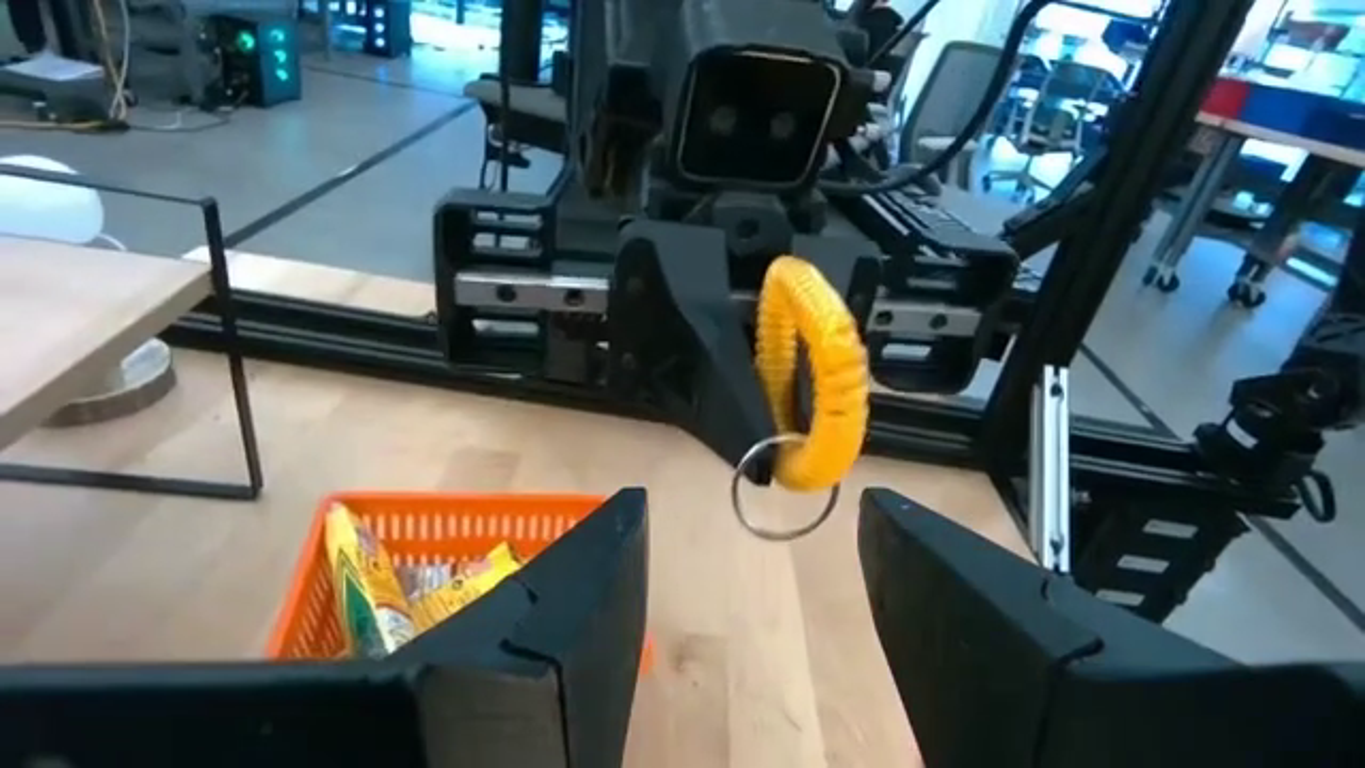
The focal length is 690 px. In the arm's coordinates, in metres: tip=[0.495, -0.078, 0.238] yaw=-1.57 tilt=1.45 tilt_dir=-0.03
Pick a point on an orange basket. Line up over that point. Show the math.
Orange basket: at (438, 530)
Spot straight below the gripper: below the image
Error right in the image ≈ -0.109 m
Error up in the image ≈ 0.199 m
Image right, in the arm's axes = (cos(yaw), sin(yaw)) = (cos(-1.57), sin(-1.57)) = (0.001, -1.000)
Image up, in the arm's axes = (-sin(yaw), cos(yaw)) = (1.000, 0.001)
Move = error right * image right + error up * image up = -0.109 * (0.001, -1.000) + 0.199 * (1.000, 0.001) = (0.199, 0.109) m
Target = tip + move = (0.495, -0.078) + (0.199, 0.109) = (0.694, 0.031) m
Distance to move = sqrt(0.199^2 + 0.109^2) = 0.227 m
Already lined up (within 0.02 m)? 0.227 >= 0.02, so no
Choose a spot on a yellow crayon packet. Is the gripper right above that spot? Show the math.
Yellow crayon packet: at (372, 604)
Spot straight below the gripper: below the image
Error right in the image ≈ -0.116 m
Error up in the image ≈ 0.133 m
Image right, in the arm's axes = (cos(yaw), sin(yaw)) = (cos(-1.57), sin(-1.57)) = (0.001, -1.000)
Image up, in the arm's axes = (-sin(yaw), cos(yaw)) = (1.000, 0.001)
Move = error right * image right + error up * image up = -0.116 * (0.001, -1.000) + 0.133 * (1.000, 0.001) = (0.133, 0.116) m
Target = tip + move = (0.495, -0.078) + (0.133, 0.116) = (0.628, 0.038) m
Distance to move = sqrt(0.133^2 + 0.116^2) = 0.176 m
Lined up (within 0.02 m)? 0.176 >= 0.02, so no
